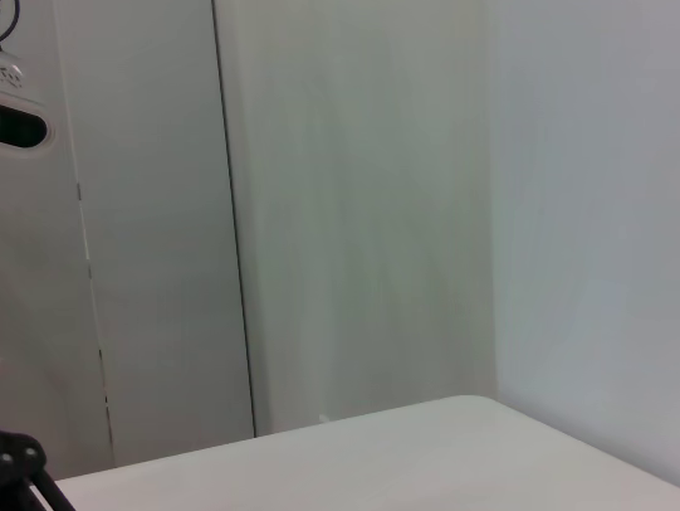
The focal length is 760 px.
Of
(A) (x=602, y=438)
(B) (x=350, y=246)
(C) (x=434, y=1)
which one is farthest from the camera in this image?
(B) (x=350, y=246)

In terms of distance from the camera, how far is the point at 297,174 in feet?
4.303

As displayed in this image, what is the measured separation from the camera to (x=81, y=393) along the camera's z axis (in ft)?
5.110

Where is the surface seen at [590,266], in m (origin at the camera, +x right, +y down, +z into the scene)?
(0.203, 0.009, 0.612)

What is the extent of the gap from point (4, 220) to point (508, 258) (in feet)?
3.641

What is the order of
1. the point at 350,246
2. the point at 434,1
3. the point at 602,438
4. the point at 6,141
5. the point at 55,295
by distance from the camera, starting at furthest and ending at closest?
the point at 55,295, the point at 350,246, the point at 434,1, the point at 602,438, the point at 6,141

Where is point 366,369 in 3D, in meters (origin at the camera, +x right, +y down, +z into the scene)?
(0.041, 0.179, 1.191)

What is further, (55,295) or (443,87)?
(55,295)

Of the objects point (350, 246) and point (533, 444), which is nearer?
point (533, 444)

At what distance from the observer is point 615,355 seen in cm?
60.0

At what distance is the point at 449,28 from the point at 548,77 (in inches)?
11.60

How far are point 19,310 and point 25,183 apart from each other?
247 mm

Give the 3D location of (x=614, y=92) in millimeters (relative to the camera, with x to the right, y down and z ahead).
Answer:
(205, -122, 566)

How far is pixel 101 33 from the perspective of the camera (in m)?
1.481

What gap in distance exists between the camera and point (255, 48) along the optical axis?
1383mm

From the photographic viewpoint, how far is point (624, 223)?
1.881 feet

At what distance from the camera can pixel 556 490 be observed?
0.567 m

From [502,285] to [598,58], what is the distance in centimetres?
23.3

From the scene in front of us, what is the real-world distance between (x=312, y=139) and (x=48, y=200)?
0.575 metres

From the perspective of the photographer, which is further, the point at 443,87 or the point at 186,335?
the point at 186,335

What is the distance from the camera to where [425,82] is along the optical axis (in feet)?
3.121

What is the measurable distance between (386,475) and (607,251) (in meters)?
0.250

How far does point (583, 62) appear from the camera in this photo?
59.0cm
